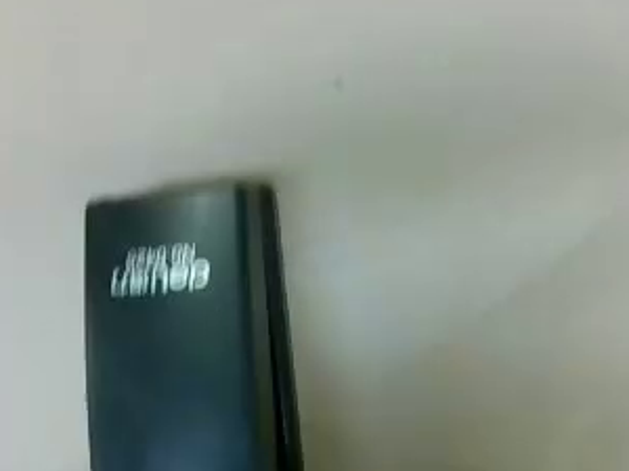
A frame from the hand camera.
What's the extra depth of the surface at x=294, y=166 beyond the surface at x=135, y=415?
Answer:
~0.041 meters
What's the depth of the surface at x=193, y=363 in this frame?
Answer:
~0.113 meters
At what distance from the camera does the surface at x=590, y=141 appear?
Answer:
~0.151 meters
How far away from the viewer does the surface at x=621, y=394 sit?
Answer:
~0.151 meters
Can you tell if the surface at x=395, y=40 is more than 0.07 meters away from the camera?
Answer:
yes
Tell me how far into the scene the surface at x=357, y=204 sits, measured from the camera.
Answer:
~0.153 meters
